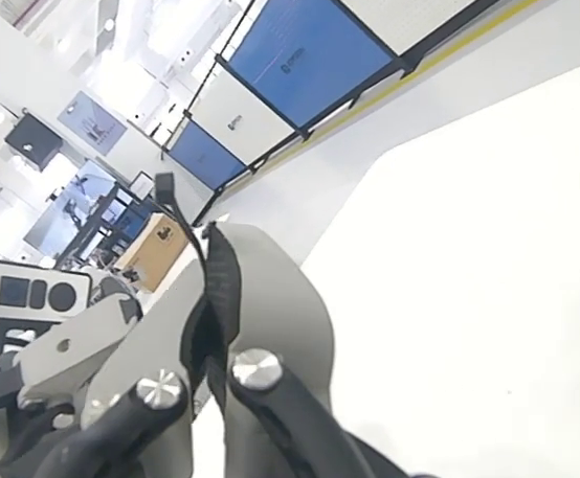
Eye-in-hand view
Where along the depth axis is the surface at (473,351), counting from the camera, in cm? I'd estimate 33 cm.
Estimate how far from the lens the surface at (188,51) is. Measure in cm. Estimated at 615 cm.
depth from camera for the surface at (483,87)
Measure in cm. I'd say 218 cm.
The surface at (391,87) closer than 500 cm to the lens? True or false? true
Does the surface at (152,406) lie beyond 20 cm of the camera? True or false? false
